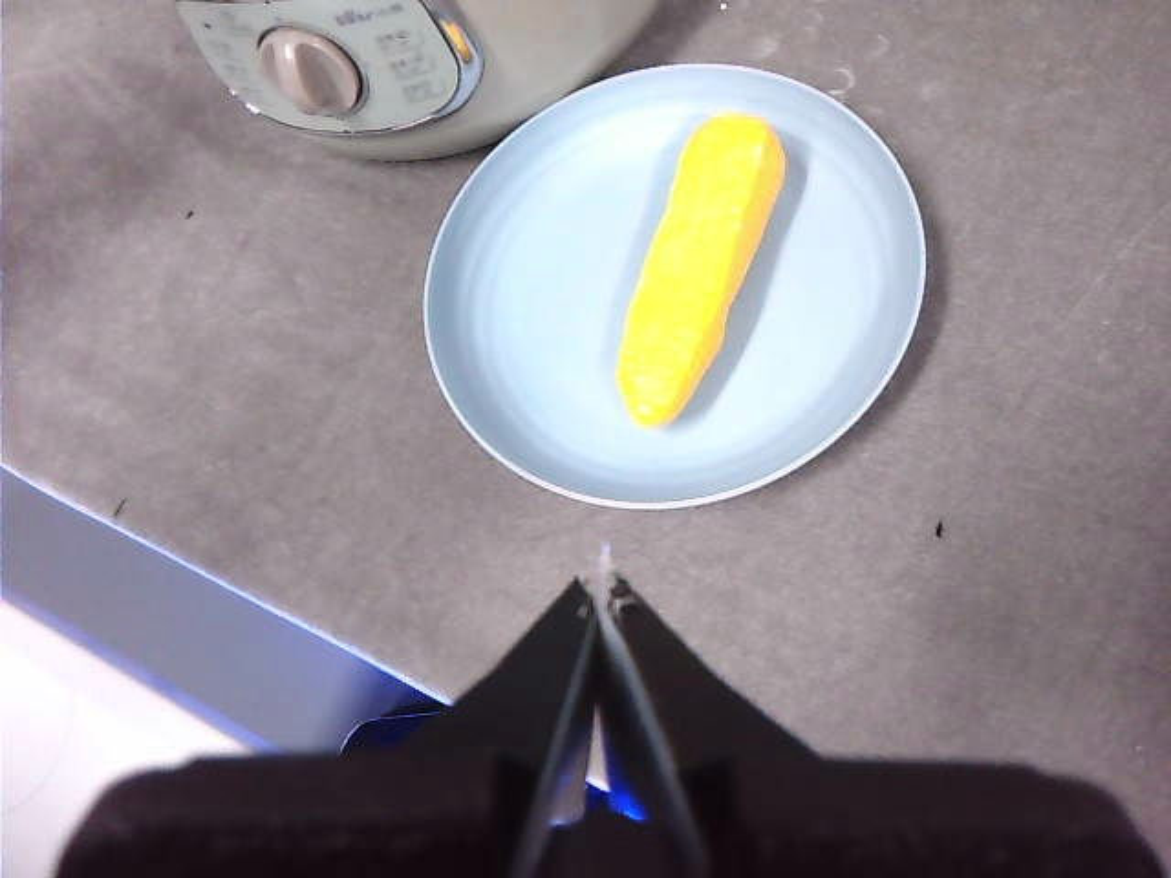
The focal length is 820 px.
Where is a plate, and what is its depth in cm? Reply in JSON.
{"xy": [531, 275], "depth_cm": 36.5}
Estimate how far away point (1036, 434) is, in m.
0.298
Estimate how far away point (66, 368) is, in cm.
40.9
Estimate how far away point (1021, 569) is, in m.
0.282
